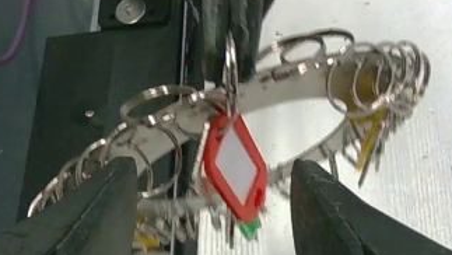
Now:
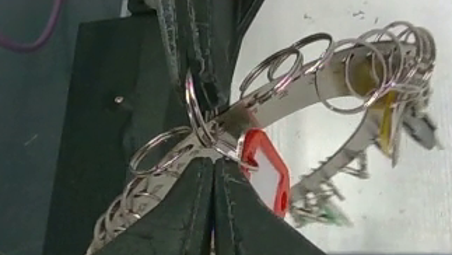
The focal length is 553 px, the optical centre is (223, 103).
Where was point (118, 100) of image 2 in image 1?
[88, 114]
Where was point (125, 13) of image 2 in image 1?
[95, 28]
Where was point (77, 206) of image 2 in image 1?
hidden
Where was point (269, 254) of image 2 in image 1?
on the gripper
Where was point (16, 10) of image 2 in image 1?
out of view
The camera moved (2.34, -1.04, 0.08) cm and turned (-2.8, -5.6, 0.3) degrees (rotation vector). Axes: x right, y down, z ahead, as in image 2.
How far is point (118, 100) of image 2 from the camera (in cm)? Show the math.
In image 1: (88, 114)
Lens distortion: small
With the camera's turn undone = (88, 114) rotated by (2.8, 5.6, -0.3) degrees = (144, 88)
Shift in x = 144 - 118 = 26 px
Pixels from centre = 144 - 223 = -79 px
Depth = (focal length * move right - pixels from centre * move ahead) / shift = (553 * 2.34 - (-79) * 0.08) / 26 = (1294.02 - (-6.32)) / 26 = 1300.34 / 26 = 50.0 cm
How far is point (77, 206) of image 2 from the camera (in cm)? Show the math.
In image 1: hidden, so can't triangulate
Estimated depth ~ 47.2 cm
